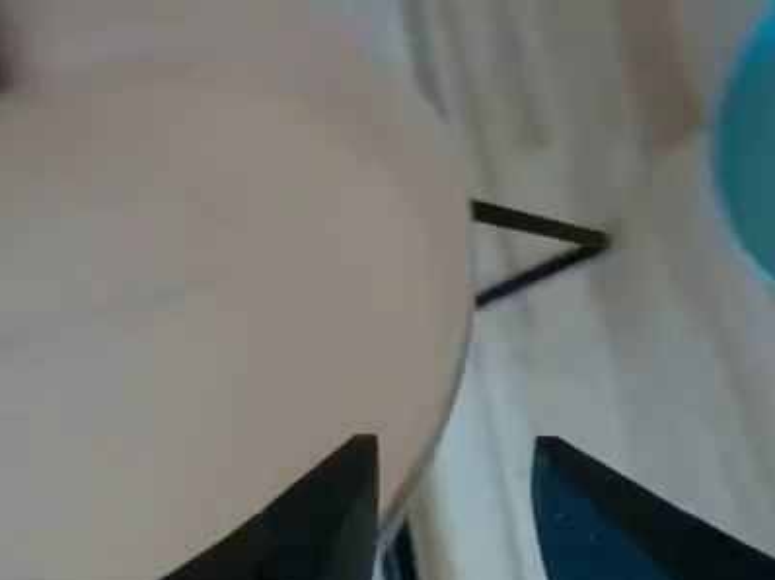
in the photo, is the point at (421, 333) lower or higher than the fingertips higher
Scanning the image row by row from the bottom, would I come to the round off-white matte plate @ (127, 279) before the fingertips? no
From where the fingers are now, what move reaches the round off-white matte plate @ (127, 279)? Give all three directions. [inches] left 3.0; up 0.9; forward 1.9
